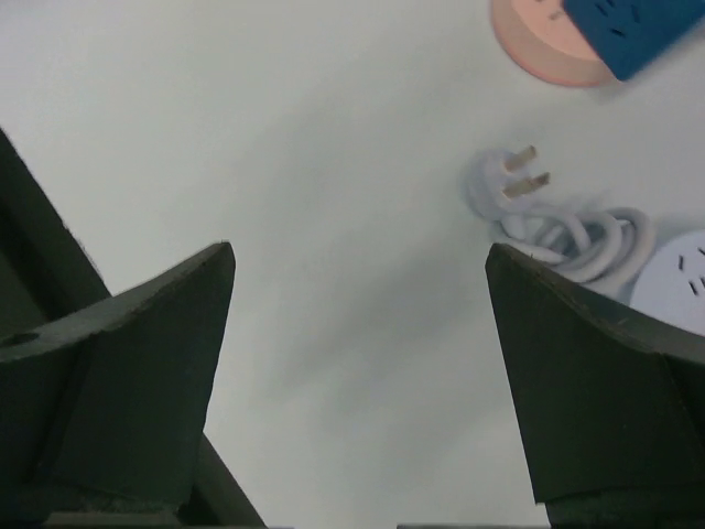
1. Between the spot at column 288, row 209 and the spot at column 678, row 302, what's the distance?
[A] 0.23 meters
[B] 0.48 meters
A
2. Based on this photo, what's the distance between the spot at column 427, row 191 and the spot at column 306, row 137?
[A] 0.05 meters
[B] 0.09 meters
B
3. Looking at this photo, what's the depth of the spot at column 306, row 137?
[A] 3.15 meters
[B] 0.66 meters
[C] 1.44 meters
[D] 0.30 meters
D
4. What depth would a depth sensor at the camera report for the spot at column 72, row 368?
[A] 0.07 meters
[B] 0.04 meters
A
